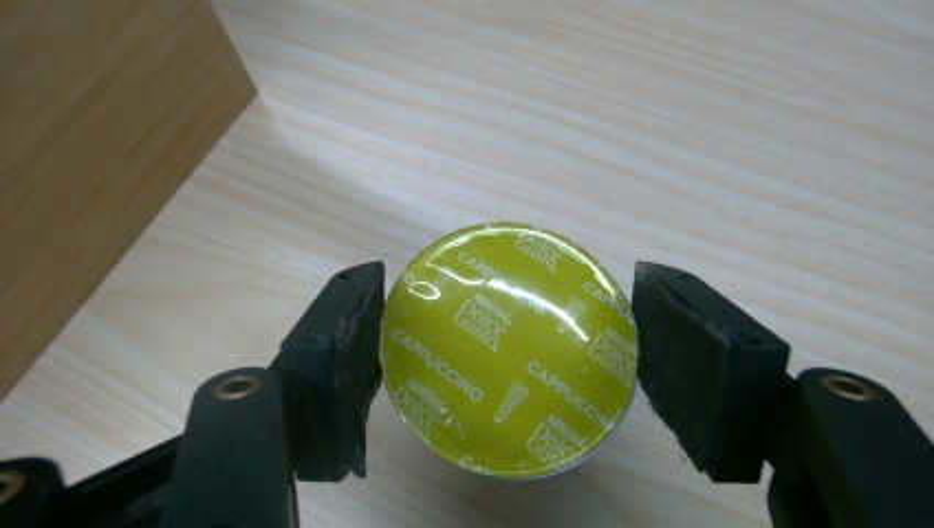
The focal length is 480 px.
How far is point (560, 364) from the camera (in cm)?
8.2
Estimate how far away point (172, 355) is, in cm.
14.6
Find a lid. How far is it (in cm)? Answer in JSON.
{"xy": [509, 353], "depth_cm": 8.3}
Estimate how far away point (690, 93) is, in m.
0.19
